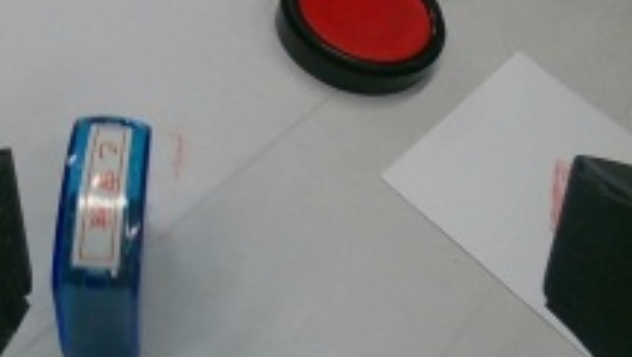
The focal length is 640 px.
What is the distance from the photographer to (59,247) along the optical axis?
0.453 feet

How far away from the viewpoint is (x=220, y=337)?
18.5 centimetres

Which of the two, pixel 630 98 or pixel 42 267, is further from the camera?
pixel 630 98

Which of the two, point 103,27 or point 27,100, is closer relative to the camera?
point 27,100

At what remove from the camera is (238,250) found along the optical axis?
0.669 feet

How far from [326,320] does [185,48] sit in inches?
4.69

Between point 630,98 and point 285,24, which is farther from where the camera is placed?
point 630,98

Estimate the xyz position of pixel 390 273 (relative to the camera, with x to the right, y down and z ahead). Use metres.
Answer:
(0.024, 0.032, 0.214)

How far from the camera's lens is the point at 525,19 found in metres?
0.311

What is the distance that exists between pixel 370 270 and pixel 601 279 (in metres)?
0.126

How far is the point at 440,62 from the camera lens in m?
0.279

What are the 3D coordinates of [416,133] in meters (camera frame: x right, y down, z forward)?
(0.038, -0.017, 0.253)

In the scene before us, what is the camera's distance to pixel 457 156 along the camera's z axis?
25.2 centimetres

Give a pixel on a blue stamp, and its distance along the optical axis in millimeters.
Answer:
(100, 238), 140 millimeters

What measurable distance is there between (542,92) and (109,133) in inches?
7.80

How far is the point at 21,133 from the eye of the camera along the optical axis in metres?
0.207

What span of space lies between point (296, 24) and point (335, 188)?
0.225ft

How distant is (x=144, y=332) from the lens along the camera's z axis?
0.591ft
